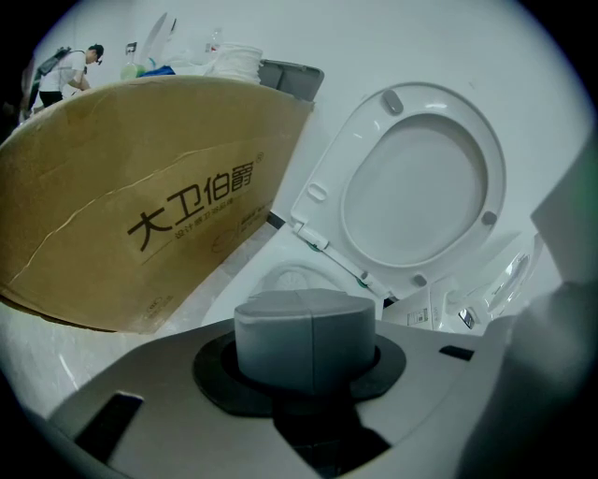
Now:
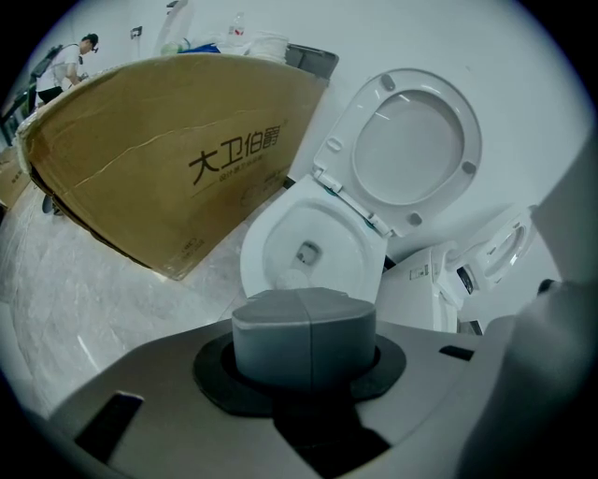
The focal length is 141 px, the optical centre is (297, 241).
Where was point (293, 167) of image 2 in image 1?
[277, 202]
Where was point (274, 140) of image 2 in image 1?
[246, 180]
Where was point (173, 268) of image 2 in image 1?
[141, 327]
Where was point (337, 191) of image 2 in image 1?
[323, 247]
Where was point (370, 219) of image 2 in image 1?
[363, 279]
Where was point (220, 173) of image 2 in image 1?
[174, 231]
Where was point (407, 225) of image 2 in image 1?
[409, 286]
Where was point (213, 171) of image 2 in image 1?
[164, 231]
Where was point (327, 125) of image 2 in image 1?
[312, 157]
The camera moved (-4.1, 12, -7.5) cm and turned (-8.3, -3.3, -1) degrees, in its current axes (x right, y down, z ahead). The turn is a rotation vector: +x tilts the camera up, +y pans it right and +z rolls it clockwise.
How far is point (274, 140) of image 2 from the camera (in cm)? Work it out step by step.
Same point in image 1: (246, 180)
Lens distortion: too large to triangulate
Estimated depth ~ 44.4 cm
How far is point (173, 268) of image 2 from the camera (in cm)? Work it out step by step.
Same point in image 1: (141, 327)
Lens distortion: too large to triangulate
Estimated depth ~ 39.3 cm
